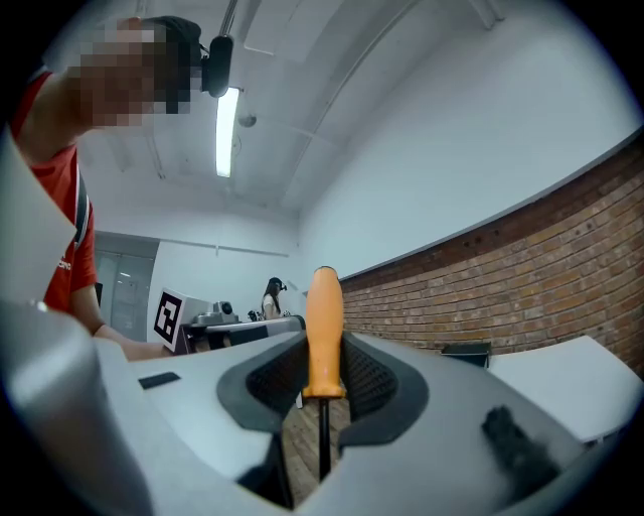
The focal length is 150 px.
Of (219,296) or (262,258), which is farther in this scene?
(262,258)

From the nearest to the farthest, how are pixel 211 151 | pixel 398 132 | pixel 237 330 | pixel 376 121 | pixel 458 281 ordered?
1. pixel 237 330
2. pixel 458 281
3. pixel 398 132
4. pixel 376 121
5. pixel 211 151

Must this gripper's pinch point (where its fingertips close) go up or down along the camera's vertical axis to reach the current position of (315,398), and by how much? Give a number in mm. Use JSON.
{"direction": "down", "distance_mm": 41}

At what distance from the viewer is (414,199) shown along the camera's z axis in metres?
0.952

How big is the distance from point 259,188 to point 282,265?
59.46 inches

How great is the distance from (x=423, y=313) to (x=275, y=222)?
279.9cm

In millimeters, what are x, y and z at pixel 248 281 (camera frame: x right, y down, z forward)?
(-1238, 389, 2322)

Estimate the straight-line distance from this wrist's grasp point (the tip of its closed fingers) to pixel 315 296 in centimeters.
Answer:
2.4

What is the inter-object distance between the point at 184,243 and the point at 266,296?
170.9 centimetres

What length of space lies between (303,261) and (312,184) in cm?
138.3

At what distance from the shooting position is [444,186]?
754mm

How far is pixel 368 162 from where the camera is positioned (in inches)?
55.24

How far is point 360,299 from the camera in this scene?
5.026 ft

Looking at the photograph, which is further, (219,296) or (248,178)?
(248,178)

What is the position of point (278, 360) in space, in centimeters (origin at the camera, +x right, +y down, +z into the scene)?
(-2.4, 5.4, 7.0)

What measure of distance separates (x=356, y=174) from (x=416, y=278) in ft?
4.122

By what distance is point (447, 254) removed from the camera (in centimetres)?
84.3

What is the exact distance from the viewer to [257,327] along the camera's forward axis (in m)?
0.137

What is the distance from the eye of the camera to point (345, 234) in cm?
164.9

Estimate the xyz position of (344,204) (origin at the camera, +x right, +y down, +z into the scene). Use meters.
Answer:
(0.246, -0.634, 1.728)

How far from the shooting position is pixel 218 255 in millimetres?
2227

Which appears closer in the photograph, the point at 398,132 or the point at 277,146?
the point at 398,132

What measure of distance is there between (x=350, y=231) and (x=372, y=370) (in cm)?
156.8

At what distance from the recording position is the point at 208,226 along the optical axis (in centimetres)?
226.8

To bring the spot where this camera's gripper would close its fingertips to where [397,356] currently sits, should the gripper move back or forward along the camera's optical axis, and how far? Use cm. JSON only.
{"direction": "back", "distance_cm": 4.2}

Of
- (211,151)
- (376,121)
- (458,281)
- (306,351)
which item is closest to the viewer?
(306,351)

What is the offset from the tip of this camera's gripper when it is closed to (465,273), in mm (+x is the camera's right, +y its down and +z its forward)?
(868, 43, 619)
